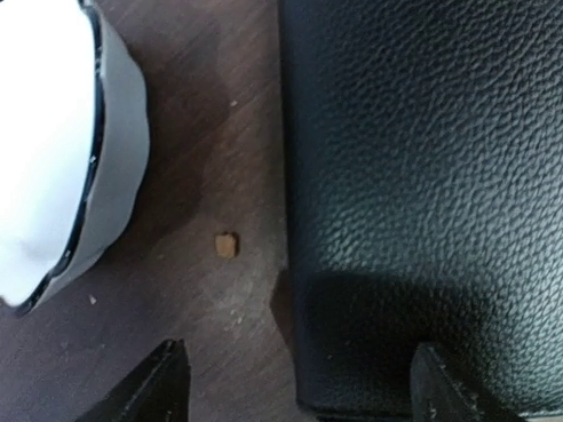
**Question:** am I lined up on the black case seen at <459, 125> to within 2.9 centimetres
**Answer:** No

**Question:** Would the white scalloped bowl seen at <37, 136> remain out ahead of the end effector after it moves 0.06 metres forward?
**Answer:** No

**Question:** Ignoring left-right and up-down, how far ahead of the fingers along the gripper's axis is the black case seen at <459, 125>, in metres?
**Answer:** 0.033 metres

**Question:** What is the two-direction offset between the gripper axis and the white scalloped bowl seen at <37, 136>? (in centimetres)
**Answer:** 8.9 centimetres to the left, then 5.0 centimetres up

